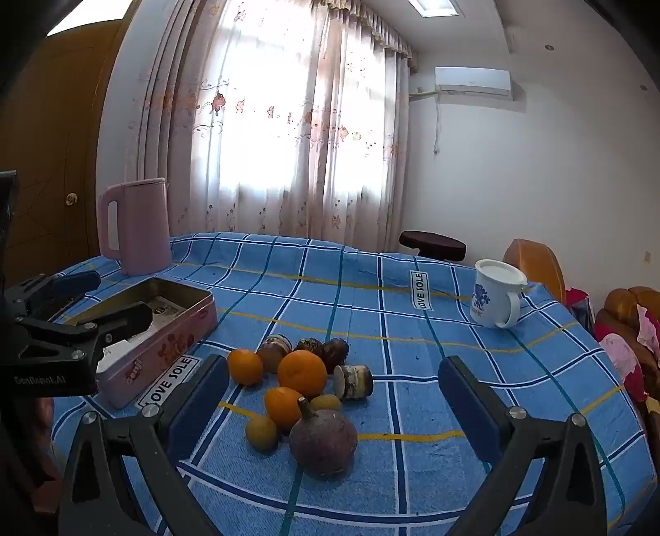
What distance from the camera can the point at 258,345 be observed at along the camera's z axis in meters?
0.292

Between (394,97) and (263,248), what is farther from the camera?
(394,97)

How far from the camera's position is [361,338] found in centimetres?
32.8

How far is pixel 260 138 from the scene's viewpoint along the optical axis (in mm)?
1183

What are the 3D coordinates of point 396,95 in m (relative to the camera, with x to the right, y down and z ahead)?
(0.610, -1.808, 1.886)

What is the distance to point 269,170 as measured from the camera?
1.320 meters

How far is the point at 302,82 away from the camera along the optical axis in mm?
1182

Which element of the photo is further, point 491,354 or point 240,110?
point 240,110

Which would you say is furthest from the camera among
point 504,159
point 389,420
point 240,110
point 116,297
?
point 504,159

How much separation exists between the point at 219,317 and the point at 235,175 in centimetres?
109.5

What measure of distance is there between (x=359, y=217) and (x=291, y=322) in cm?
193.2

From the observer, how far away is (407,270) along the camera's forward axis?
47.7 centimetres

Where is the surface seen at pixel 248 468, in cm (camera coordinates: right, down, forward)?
(-6.3, 13.8, 14.5)

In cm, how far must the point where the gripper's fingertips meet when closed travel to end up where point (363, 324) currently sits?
23.6

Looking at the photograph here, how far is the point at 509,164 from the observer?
5.705 ft

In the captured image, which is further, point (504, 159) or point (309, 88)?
point (504, 159)

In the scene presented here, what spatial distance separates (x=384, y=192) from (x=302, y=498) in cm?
235.1

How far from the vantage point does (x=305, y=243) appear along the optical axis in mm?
538

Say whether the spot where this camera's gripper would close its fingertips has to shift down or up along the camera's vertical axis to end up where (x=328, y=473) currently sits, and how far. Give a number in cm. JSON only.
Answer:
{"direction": "down", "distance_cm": 9.7}

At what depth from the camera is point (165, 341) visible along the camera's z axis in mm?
227

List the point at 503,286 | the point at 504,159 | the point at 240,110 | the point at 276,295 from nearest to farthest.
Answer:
the point at 503,286 < the point at 276,295 < the point at 240,110 < the point at 504,159

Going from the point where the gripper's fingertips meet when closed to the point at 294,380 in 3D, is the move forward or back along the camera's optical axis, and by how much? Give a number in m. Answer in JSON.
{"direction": "forward", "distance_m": 0.080}

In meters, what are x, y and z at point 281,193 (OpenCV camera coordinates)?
(-0.315, -0.548, 1.456)

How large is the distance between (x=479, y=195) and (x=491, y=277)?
220.6 centimetres

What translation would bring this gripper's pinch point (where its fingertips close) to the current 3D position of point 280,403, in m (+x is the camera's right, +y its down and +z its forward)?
(-0.043, 0.059, 0.055)

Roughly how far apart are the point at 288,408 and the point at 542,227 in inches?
99.82

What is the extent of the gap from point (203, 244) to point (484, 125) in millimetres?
2592
